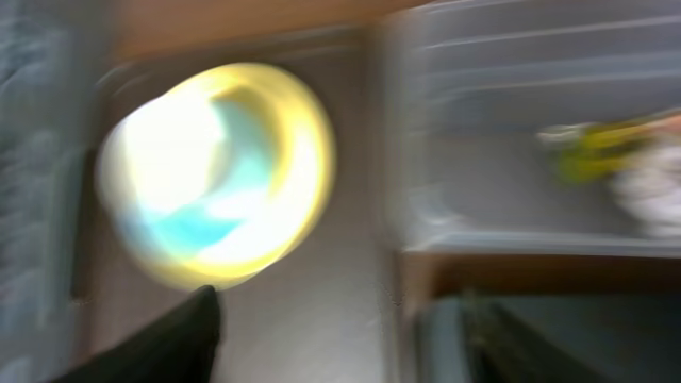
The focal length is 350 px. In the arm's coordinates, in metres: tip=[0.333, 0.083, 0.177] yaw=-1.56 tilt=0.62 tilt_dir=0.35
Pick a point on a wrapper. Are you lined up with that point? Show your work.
Wrapper: pixel (596, 144)
Spot straight below the gripper: (392, 269)
Offset right in the picture ≈ 0.138 m
Offset up in the picture ≈ 0.086 m
Picture right, in the arm's axes = (cos(yaw), sin(yaw)) = (cos(-1.56), sin(-1.56)) = (0.011, -1.000)
Picture up, in the arm's axes = (-sin(yaw), cos(yaw)) = (1.000, 0.011)
Move = offset right * picture right + offset up * picture up = 0.138 * (0.011, -1.000) + 0.086 * (1.000, 0.011) = (0.088, -0.137) m
Goal = tip + move = (0.333, 0.083) + (0.088, -0.137) = (0.421, -0.054) m
Distance to move = sqrt(0.088^2 + (-0.137)^2) = 0.163 m
Lined up (within 0.02 m)? 0.163 >= 0.02, so no
